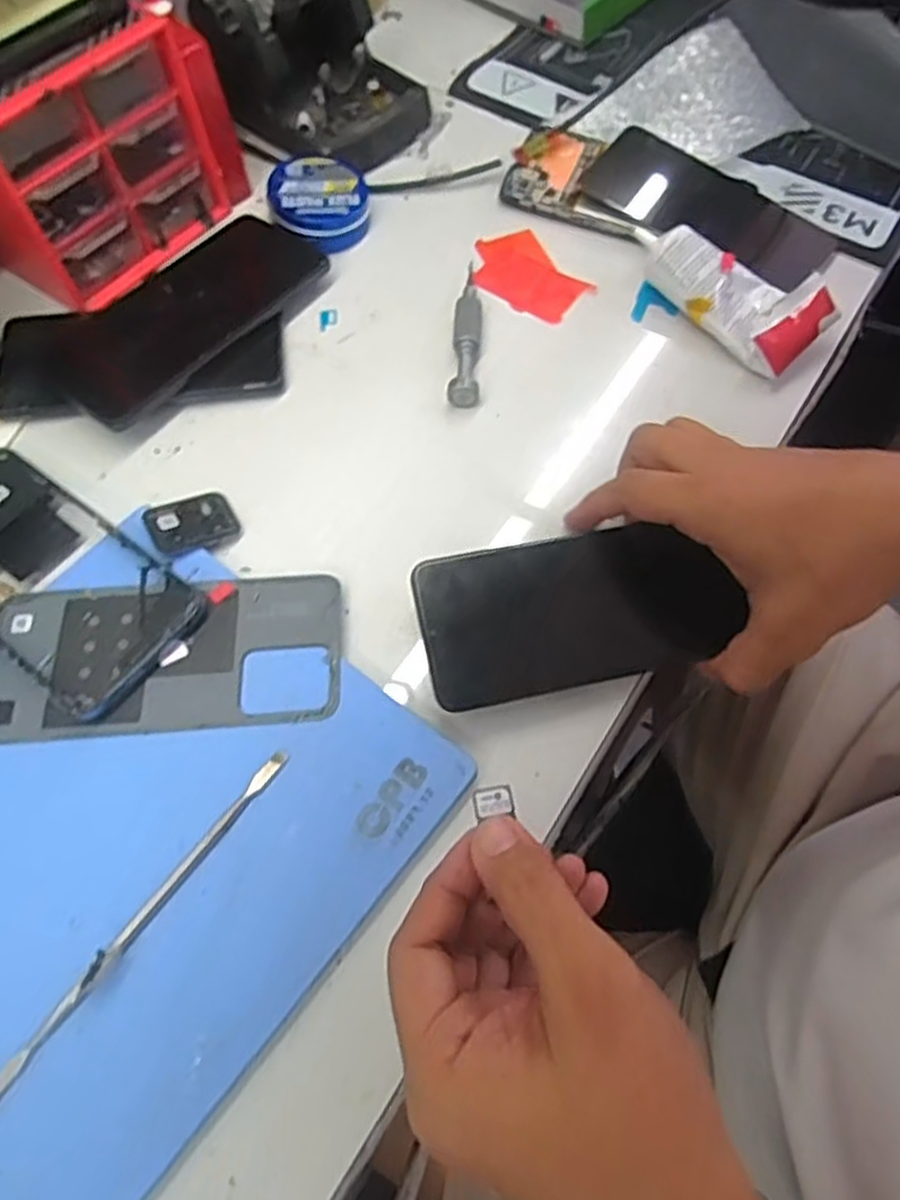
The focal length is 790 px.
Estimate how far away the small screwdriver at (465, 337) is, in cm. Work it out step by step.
Edges: (470, 264), (462, 410)
Physical span parallel to the image plane: about 8.7 cm
Apparent span = sqrt((470 - 462)^2 + (410 - 264)^2) = 146 px
Depth = focal length * physical span / apparent span = 790 * 8.7 / 146 = 47.1 cm
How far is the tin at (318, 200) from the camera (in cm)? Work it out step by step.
Edges: (266, 200), (370, 200)
Physical span parallel to the image plane: about 6.6 cm
Apparent span = 370 - 266 = 104 px
Depth = focal length * physical span / apparent span = 790 * 6.6 / 104 = 50.1 cm
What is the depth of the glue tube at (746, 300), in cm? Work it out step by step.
Edges: (649, 237), (797, 360)
Physical span parallel to the image plane: about 11.5 cm
Apparent span = sqrt((797 - 649)^2 + (360 - 237)^2) = 192 px
Depth = focal length * physical span / apparent span = 790 * 11.5 / 192 = 47.3 cm
